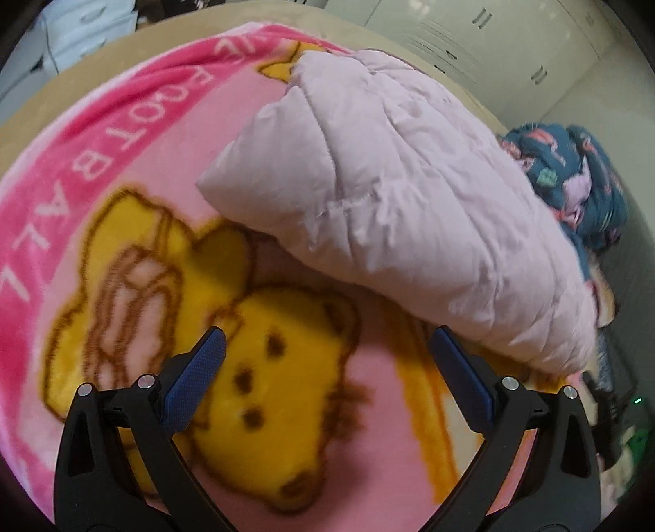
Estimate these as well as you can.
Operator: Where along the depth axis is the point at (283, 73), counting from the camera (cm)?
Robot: ~27.4 cm
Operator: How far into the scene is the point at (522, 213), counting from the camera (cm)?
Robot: ~13.9 cm
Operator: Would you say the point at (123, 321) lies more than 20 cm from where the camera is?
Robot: no
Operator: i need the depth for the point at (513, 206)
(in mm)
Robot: ~136 mm
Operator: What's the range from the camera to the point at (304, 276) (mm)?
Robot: ~168 mm
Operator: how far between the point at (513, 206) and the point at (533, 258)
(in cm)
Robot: ~3.9 cm
